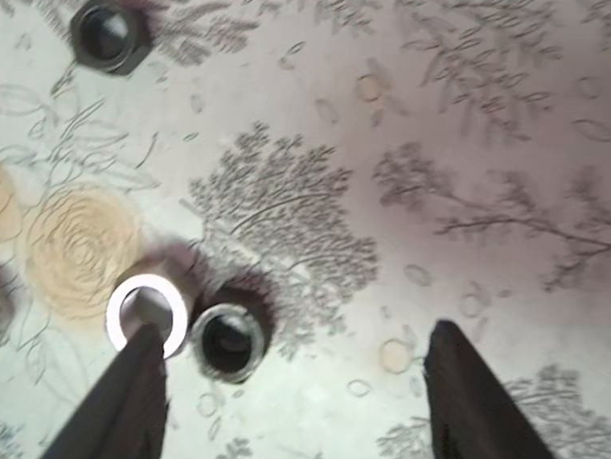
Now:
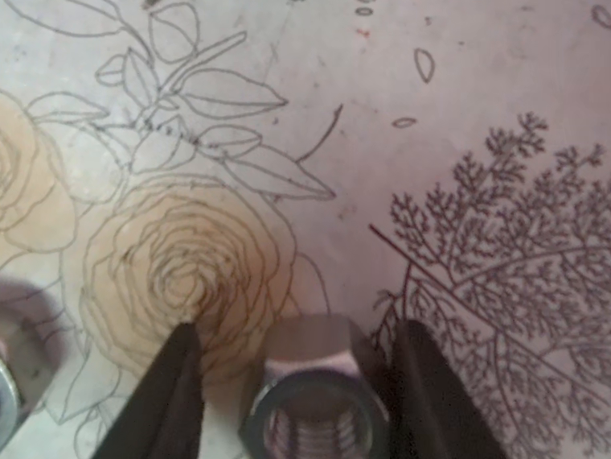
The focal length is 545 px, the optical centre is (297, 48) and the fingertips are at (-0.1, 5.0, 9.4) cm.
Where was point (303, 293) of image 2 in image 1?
[148, 246]
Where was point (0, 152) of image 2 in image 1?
out of view
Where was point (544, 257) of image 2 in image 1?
[280, 205]
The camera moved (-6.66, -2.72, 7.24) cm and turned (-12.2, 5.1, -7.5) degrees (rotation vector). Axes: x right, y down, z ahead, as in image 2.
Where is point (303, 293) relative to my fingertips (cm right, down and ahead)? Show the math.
Same point in image 1: (148, 246)
Lens distortion: small
Corrected for the turn = (148, 246) rotated by (12.2, -5.1, 7.5) degrees = (86, 103)
Shift in x = 86 − 303 = -217 px
Pixels from centre = 86 − 297 = -211 px
Depth = (focal length × move right − pixels from centre × move ahead) ÷ shift = (545 × (-6.66) − (-211) × 7.24) ÷ (-217) = (-3629.7 − (-1527.64)) ÷ (-217) = -2102.06 ÷ (-217) = 9.7 cm
Right of the camera ≈ 0.1 cm
Down from the camera ≈ 4.1 cm
Offset = (right, down, depth) − fingertips = (0.1, 4.1, 9.7) − (-0.1, 5.0, 9.4) = (0.2, -0.9, 0.3) cm
Between the fingers? maybe
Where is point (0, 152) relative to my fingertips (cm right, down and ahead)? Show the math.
Same point in image 1: out of view, so can't triangulate
Estimated depth ≈ 9.5 cm
Right of the camera = (x − centre x) × depth ÷ focal length = (0 − 297) × 9.5 ÷ 545 = -5.2 cm
Down from the camera = (y − centre y) × depth ÷ focal length = (152 − 48) × 9.5 ÷ 545 = 1.8 cm
Offset = (right, down, depth) − fingertips = (-5.2, 1.8, 9.5) − (-0.1, 5.0, 9.4) = (-5.1, -3.2, 0.1) cm
Between the fingers? no
